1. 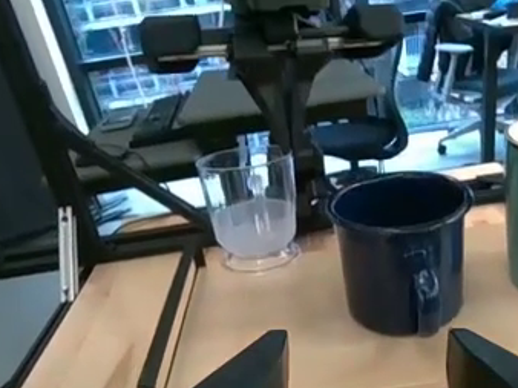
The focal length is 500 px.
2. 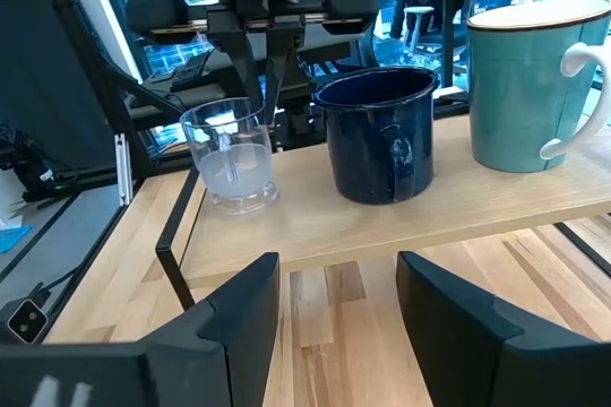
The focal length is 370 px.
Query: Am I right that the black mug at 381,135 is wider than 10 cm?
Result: no
